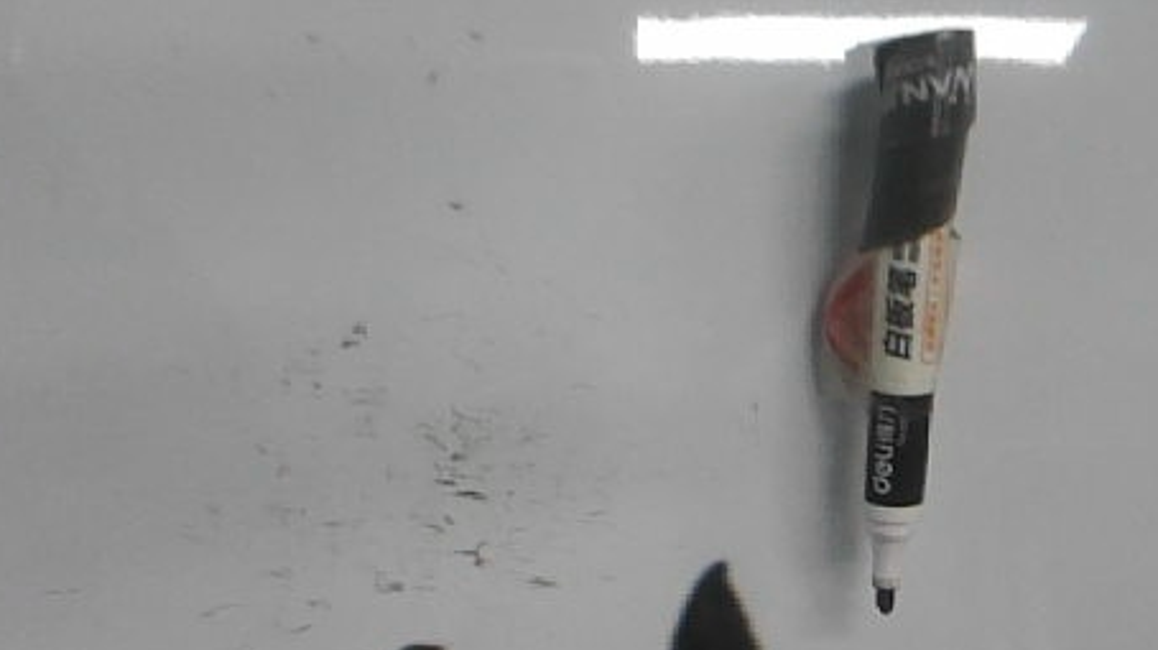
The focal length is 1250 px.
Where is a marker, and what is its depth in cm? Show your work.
Location: (924, 72)
Edges: (883, 612), (928, 33)
Span in pixels = √((928 − 883)² + (612 − 33)²) = 581 px
Real span ≈ 13.6 cm
Depth = focal length × real span / span in pixels = 1250 × 13.6 / 581 = 29.3 cm
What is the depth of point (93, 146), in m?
0.293
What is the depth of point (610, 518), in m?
0.322
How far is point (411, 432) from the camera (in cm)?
31.4
